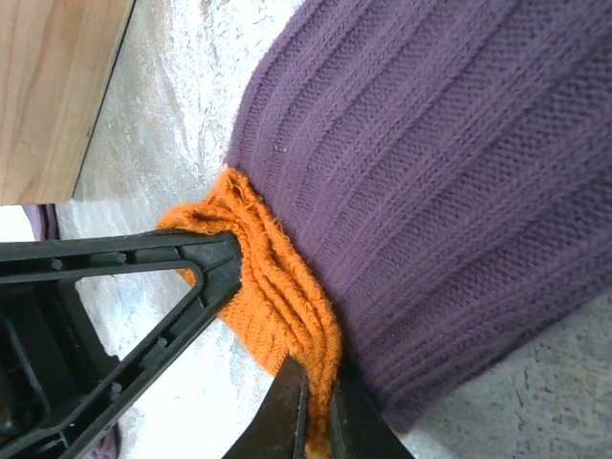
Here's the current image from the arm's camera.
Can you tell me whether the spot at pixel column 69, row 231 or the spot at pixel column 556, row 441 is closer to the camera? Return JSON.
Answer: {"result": "spot at pixel column 556, row 441"}
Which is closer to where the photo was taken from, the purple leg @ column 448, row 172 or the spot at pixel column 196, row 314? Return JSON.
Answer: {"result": "purple leg @ column 448, row 172"}
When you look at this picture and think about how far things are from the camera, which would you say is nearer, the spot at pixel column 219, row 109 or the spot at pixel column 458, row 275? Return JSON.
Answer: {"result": "spot at pixel column 458, row 275"}
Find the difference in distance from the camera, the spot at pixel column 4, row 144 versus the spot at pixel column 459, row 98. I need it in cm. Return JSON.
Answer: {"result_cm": 15.1}
